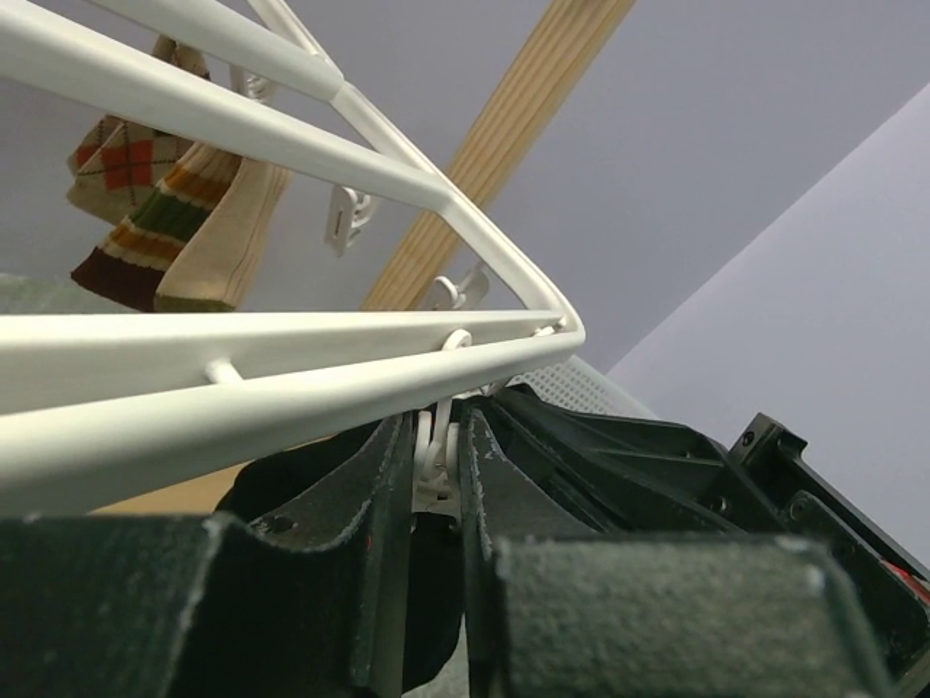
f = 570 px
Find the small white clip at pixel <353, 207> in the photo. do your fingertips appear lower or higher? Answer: Lower.
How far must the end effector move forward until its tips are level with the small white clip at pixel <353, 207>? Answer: 15.0 centimeters.
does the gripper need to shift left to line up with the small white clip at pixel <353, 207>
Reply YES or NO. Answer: YES.
